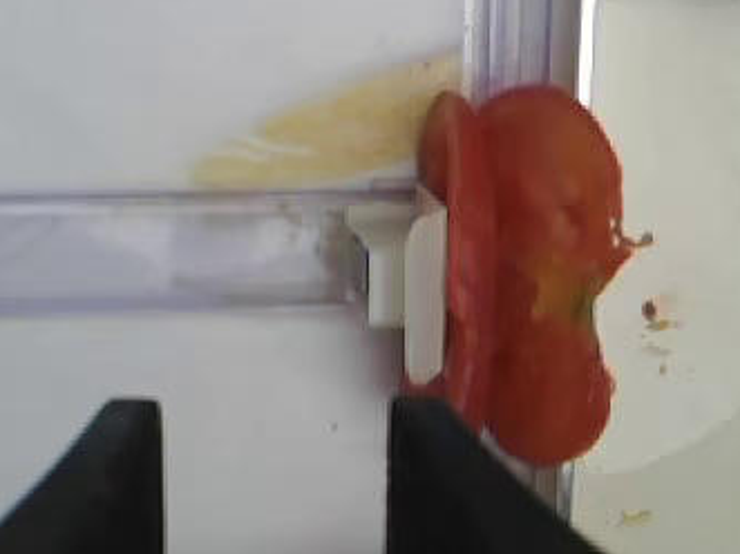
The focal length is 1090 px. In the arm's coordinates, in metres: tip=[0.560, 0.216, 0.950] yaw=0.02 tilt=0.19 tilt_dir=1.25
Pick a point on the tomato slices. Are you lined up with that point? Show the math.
Tomato slices: at (524, 264)
Where the gripper would land: (225, 201)
Gap right in the image ~ 0.068 m
Gap up in the image ~ -0.007 m
Image right, in the arm's axes = (cos(yaw), sin(yaw)) = (cos(0.02), sin(0.02)) = (1.000, 0.020)
Image up, in the arm's axes = (-sin(yaw), cos(yaw)) = (-0.020, 1.000)
Move = gap right * image right + gap up * image up = 0.068 * (1.000, 0.020) + (-0.007) * (-0.020, 1.000) = (0.068, -0.006) m
Goal = tip + move = (0.560, 0.216) + (0.068, -0.006) = (0.628, 0.210) m
Distance to move = sqrt(0.068**2 + (-0.006)**2) = 0.068 m
Lined up (within 0.02 m)? 0.068 >= 0.02, so no
